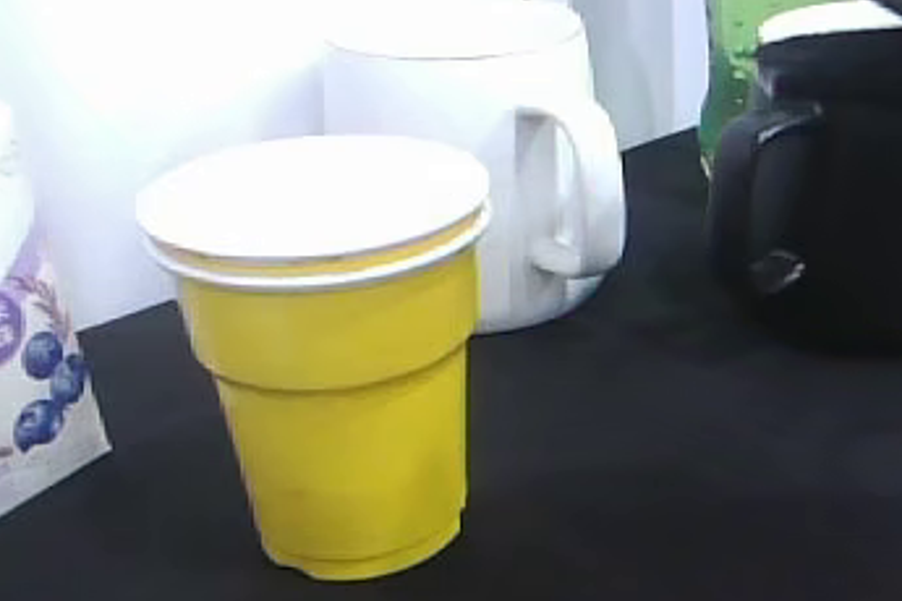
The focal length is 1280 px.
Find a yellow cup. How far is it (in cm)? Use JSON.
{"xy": [320, 254], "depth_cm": 24.4}
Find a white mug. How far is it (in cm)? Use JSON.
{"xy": [490, 77], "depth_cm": 37.3}
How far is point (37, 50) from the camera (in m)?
0.379
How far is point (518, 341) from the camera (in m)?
0.398
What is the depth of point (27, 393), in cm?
31.1
